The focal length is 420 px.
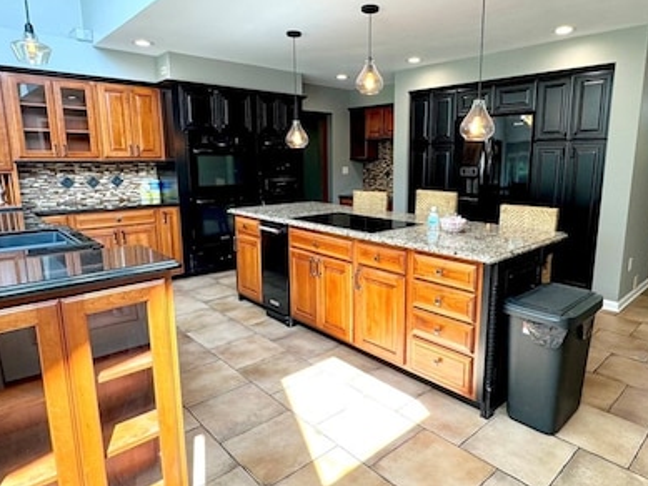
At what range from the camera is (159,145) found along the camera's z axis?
5169mm

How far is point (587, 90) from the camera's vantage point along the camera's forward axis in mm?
3683

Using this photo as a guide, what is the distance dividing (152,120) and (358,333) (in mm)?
3682

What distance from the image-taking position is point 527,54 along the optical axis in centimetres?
406

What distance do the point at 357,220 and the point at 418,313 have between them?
1076mm

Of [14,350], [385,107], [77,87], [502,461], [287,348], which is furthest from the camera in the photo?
[385,107]

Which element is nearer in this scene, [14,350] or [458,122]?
[14,350]

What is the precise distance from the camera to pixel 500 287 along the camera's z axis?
87.4 inches

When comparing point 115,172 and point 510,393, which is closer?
point 510,393

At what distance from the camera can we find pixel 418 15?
3.27 m

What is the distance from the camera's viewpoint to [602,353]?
294 cm

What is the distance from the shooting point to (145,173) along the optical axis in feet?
17.7

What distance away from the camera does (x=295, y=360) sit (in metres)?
3.08

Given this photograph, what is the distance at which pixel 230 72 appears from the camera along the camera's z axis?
207 inches

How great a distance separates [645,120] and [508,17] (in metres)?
1.56

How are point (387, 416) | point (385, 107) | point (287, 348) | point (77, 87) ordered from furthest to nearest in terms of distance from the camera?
point (385, 107) → point (77, 87) → point (287, 348) → point (387, 416)

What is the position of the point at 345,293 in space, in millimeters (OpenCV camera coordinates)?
(181, 365, 3068)

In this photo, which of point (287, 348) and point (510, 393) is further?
point (287, 348)

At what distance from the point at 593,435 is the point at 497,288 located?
0.91 m

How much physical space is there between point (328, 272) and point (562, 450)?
182cm

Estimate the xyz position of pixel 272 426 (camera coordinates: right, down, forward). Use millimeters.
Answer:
(-258, 990, 2337)

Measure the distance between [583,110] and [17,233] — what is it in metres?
4.50

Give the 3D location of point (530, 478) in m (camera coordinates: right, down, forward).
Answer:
(0.95, 1.07, 1.85)
